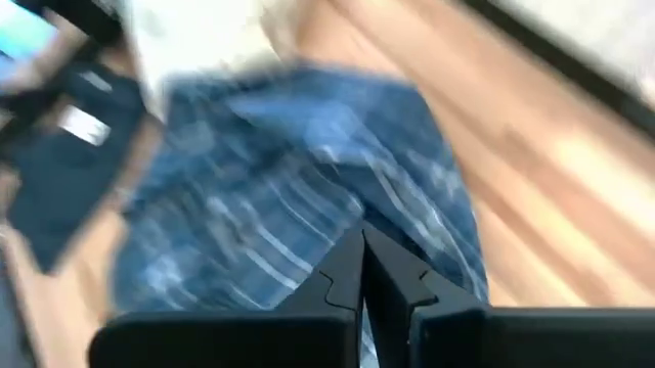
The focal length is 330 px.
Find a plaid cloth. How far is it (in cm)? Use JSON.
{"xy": [305, 147], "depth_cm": 27.4}
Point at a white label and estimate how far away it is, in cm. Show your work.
Location: (80, 124)
Edge pixels: (79, 137), (90, 115)
Size in the image = sqrt((90 - 79)^2 + (137 - 115)^2) = 25 px
Real size: about 3.8 cm
Distance = focal length * real size / size in the image = 330 * 3.8 / 25 = 50.2 cm
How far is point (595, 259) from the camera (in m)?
0.291
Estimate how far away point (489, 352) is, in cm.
3.6
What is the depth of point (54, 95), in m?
0.548
